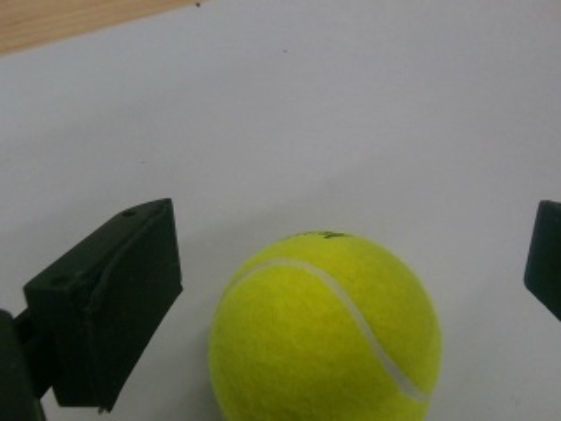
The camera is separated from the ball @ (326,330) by 0.09 metres.
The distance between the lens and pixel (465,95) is 0.22 metres.
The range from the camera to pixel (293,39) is 0.22 metres.
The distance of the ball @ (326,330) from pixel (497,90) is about 0.22 metres.
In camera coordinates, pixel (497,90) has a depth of 0.23 metres.
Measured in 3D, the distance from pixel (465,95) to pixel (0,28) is 0.25 metres.
